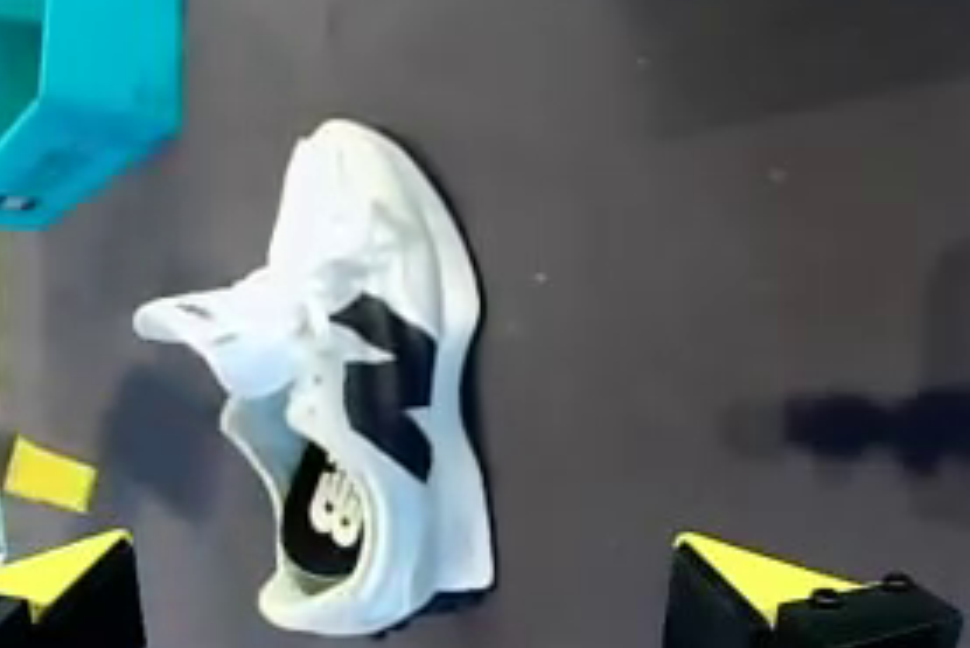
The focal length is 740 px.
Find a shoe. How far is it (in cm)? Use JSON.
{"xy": [337, 345], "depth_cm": 36.4}
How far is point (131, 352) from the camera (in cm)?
67.4
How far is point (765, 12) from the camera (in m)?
0.303
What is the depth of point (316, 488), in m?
0.387
